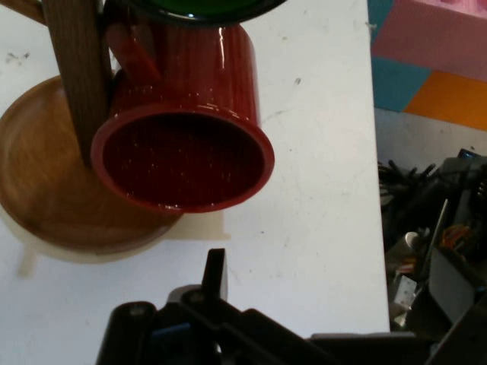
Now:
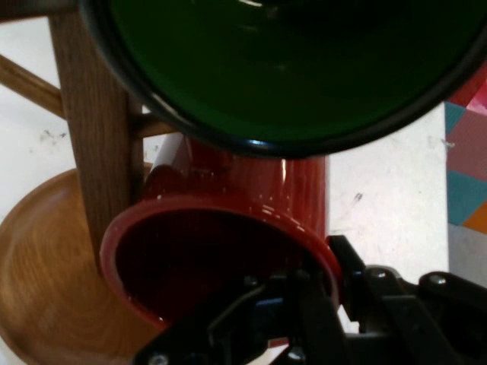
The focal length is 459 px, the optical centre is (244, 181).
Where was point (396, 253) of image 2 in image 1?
[330, 124]
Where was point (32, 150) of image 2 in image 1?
[0, 71]
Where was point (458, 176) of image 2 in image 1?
[398, 65]
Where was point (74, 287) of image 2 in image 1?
[67, 178]
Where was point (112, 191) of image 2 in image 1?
[89, 83]
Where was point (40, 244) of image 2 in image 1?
[29, 148]
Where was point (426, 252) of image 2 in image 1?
[355, 120]
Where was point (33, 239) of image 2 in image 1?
[21, 145]
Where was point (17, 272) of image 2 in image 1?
[15, 172]
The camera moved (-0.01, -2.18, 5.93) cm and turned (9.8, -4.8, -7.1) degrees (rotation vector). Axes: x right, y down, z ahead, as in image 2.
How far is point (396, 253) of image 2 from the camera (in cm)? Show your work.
Same point in image 1: (330, 124)
Lens distortion: small
Corrected for the turn = (330, 124) rotated by (-9.8, 4.8, 7.1) degrees = (372, 216)
Parallax in y = 216 − 253 = -37 px
Pixels from centre = 216 − 181 = 35 px
Depth = (focal length × move down − pixels from centre × move ahead) / parallax = (459 × (-2.18) − 35 × 5.93) / (-37) = (-1000.62 − 207.55) / (-37) = -1208.17 / (-37) = 32.7 cm
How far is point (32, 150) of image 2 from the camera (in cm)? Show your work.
Same point in image 1: (0, 71)
Lens distortion: small
Corrected for the turn = (0, 71) rotated by (-9.8, 4.8, 7.1) degrees = (63, 129)
Parallax in x = 63 − 32 = 31 px
Pixels from centre = 63 − 244 = -181 px
Depth = (focal length × move right − pixels from centre × move ahead) / parallax = (459 × (-0.01) − (-181) × 5.93) / 31 = (-4.59 − (-1073.33)) / 31 = 1068.74 / 31 = 34.5 cm
